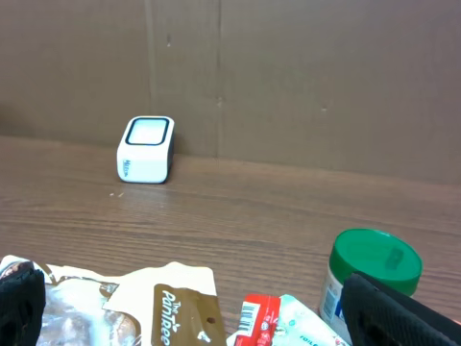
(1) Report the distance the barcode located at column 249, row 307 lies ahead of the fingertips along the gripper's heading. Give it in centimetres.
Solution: 12.7 centimetres
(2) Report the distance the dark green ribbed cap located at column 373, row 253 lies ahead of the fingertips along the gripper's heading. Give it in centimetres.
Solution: 13.3 centimetres
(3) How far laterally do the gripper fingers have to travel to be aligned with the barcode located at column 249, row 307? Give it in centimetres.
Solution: Right 4.8 centimetres
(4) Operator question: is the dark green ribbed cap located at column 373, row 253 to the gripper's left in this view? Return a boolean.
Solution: False
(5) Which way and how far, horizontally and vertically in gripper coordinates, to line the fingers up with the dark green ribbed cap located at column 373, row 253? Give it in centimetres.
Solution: Right 14.7 centimetres, down 9.6 centimetres
